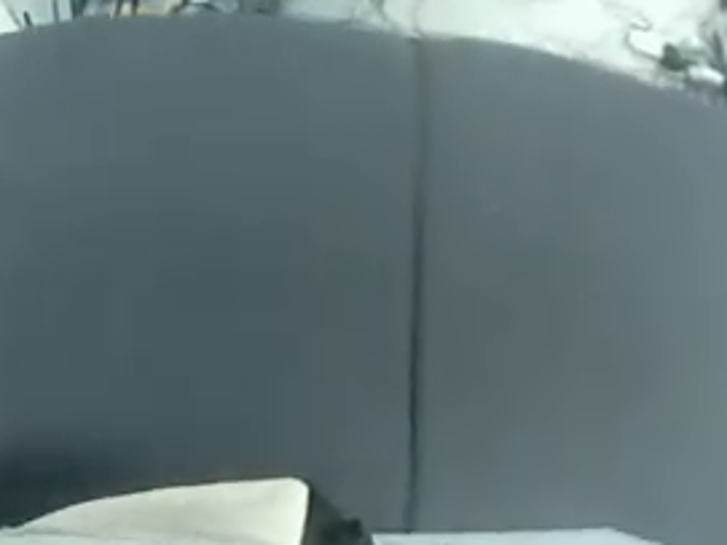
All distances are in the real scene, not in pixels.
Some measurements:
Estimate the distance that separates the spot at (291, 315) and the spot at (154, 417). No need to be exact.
About 10 cm
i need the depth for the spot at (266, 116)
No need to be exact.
About 37 cm
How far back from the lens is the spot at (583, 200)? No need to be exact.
About 39 cm
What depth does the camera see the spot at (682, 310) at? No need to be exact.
About 38 cm
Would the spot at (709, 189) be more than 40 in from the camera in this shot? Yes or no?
No
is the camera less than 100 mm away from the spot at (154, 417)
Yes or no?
No
